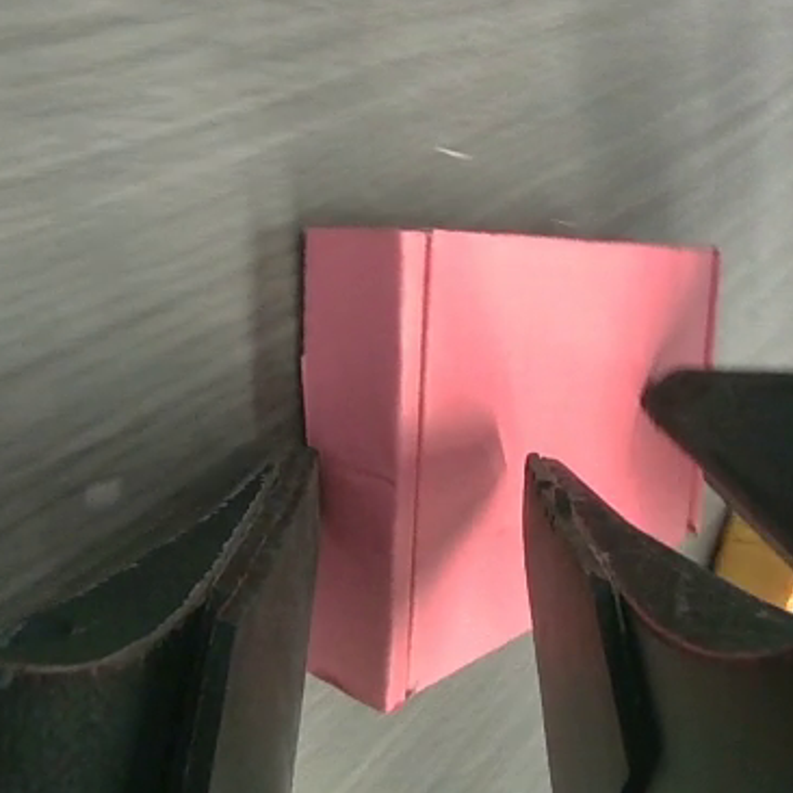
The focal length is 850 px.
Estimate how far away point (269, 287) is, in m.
0.142
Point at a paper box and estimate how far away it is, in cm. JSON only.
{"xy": [464, 354], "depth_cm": 14.5}
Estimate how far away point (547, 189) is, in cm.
20.0
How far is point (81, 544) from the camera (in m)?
0.123
